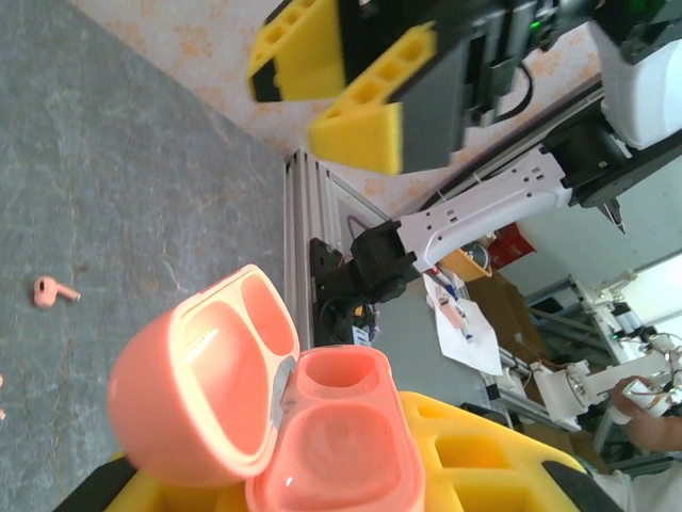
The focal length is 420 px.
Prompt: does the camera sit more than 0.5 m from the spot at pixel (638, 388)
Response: yep

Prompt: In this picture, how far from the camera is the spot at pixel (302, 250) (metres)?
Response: approx. 0.610 m

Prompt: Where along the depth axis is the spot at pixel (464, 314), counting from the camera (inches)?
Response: approx. 36.1 in

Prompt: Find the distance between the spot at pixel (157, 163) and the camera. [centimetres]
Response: approx. 48.7 cm

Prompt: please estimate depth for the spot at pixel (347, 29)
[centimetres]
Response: approx. 21.5 cm

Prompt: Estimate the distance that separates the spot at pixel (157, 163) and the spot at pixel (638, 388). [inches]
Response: approx. 39.6 in

